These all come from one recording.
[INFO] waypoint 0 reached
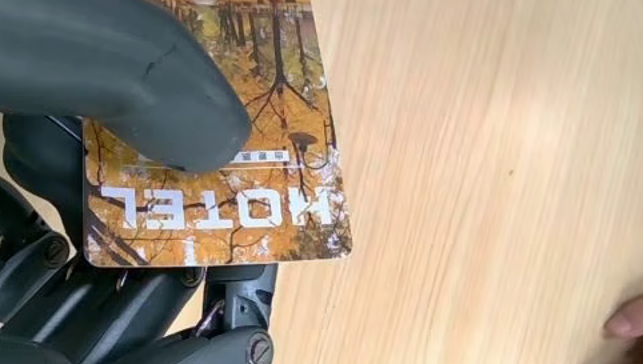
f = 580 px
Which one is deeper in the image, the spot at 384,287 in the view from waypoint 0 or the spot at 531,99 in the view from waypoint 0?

spot at 531,99 in the view from waypoint 0

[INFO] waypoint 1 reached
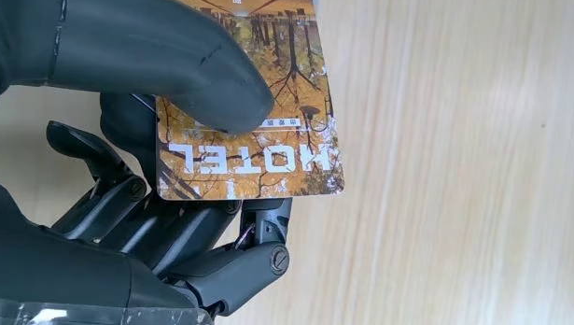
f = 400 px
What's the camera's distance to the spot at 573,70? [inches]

13.3

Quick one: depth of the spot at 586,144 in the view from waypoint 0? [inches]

15.6

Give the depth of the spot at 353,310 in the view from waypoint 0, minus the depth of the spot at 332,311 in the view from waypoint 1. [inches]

2.3

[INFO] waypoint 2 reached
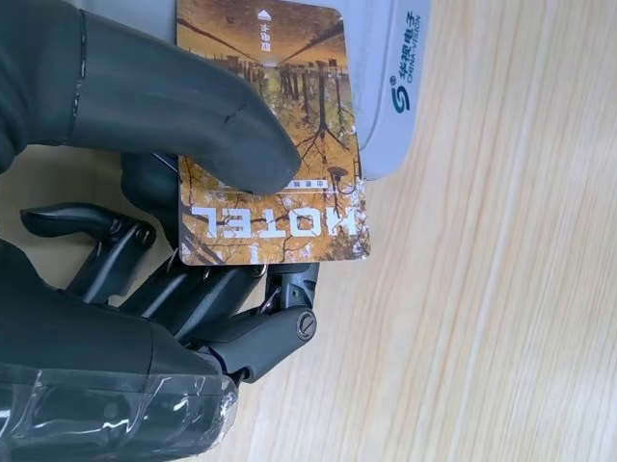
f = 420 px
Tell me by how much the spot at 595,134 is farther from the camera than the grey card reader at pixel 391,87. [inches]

2.6

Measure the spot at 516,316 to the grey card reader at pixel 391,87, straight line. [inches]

5.3

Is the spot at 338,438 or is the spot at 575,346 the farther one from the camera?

spot at 575,346

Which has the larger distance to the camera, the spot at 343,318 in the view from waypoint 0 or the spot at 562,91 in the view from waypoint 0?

spot at 562,91 in the view from waypoint 0

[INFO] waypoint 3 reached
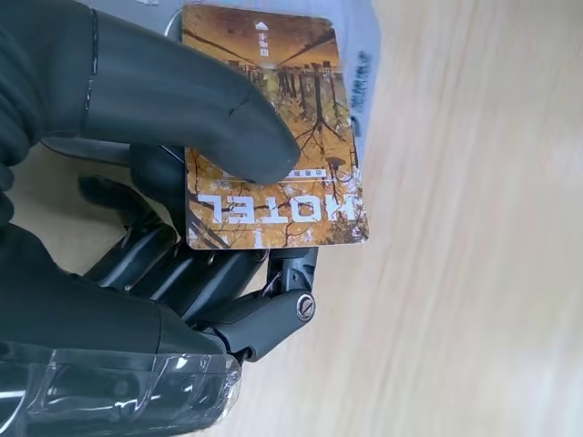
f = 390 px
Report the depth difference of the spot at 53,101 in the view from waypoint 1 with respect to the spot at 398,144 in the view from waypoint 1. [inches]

-3.1

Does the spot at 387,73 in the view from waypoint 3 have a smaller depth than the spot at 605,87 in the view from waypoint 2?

Yes

